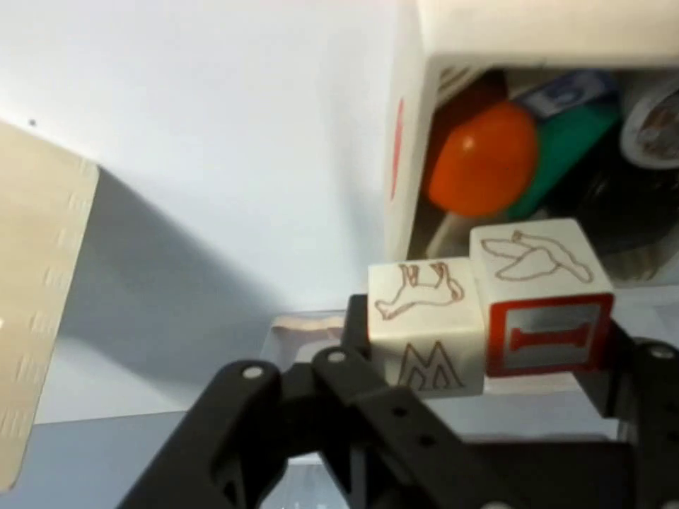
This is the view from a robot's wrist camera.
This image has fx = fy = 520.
depth of pixel column 267, row 153:
24.8 centimeters.
estimated 3D distance, pixel column 184, row 395 to the red-framed cube @ column 540, row 300:
51.5 centimeters.
depth at the red-framed cube @ column 540, row 300:
12.2 centimeters.
pixel column 160, row 384 to pixel column 517, row 206 depth separation:
31.8 centimeters.
proximity winner pixel column 247, row 121 vs pixel column 184, row 395:
Pixel column 247, row 121.
pixel column 271, row 321 camera range:
40.7 centimeters.
